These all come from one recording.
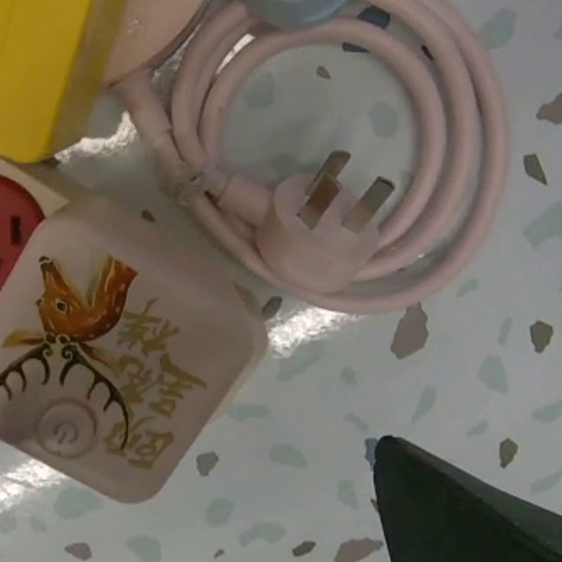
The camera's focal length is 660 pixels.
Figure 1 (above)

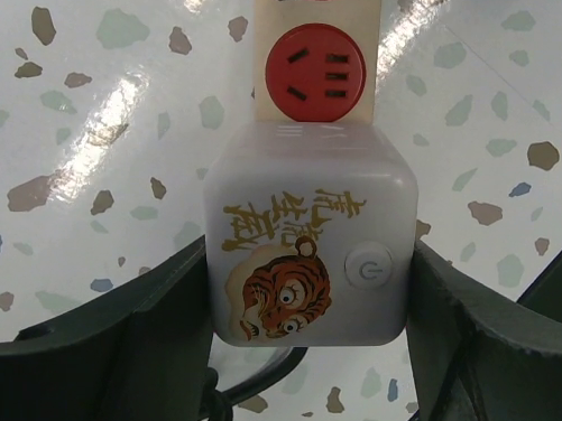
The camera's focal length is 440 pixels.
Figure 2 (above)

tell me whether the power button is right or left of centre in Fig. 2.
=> right
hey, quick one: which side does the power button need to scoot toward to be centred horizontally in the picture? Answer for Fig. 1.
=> right
